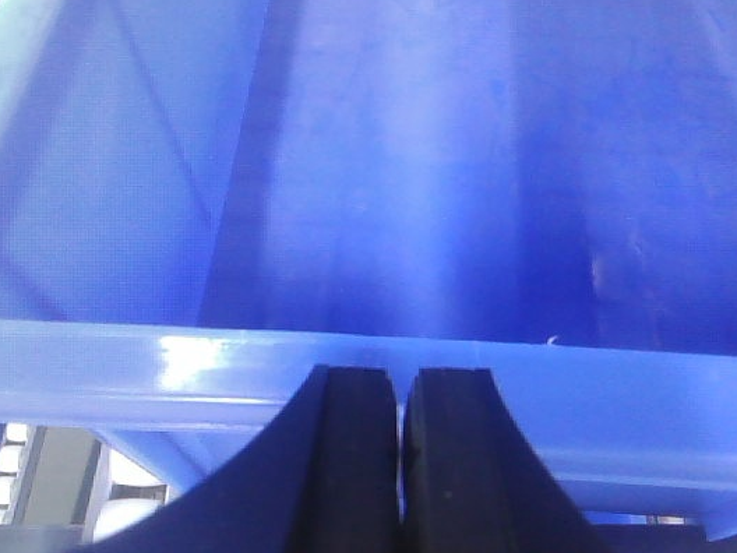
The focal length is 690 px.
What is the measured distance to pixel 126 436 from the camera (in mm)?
185

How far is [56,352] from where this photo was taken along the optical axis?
14.4cm

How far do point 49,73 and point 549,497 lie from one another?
176 millimetres

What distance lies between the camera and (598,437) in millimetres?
137

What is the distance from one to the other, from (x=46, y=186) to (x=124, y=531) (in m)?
0.147

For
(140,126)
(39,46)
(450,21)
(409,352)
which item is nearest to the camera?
(409,352)

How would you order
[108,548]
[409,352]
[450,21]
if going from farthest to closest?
[450,21] → [409,352] → [108,548]

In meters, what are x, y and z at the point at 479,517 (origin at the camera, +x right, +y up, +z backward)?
(0.013, -0.027, -0.080)

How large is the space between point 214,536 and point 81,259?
0.163m

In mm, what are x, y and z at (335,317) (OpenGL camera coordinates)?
(-16, -20, -331)

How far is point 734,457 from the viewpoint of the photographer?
0.136 metres

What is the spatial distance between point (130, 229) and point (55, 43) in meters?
0.072

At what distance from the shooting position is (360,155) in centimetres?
37.9

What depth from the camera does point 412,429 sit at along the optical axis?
102 millimetres

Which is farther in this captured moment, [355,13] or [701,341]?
[355,13]

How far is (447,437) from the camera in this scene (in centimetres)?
9.5

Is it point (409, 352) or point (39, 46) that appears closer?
point (409, 352)

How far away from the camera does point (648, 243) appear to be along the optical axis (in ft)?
1.158

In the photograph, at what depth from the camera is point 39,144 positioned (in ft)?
0.622

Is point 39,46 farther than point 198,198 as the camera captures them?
No

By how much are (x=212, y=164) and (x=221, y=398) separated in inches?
8.64

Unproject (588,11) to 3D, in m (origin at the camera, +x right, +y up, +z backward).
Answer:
(0.141, 0.170, -0.438)

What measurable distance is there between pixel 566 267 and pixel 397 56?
0.169 meters
